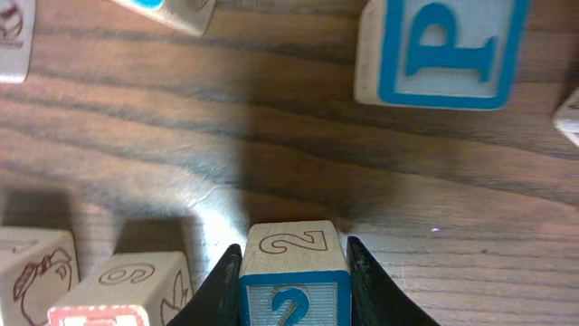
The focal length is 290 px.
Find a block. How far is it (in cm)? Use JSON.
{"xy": [294, 274], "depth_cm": 7.6}
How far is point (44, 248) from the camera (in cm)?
10.0
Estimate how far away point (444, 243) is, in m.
0.10
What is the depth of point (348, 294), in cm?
7.7
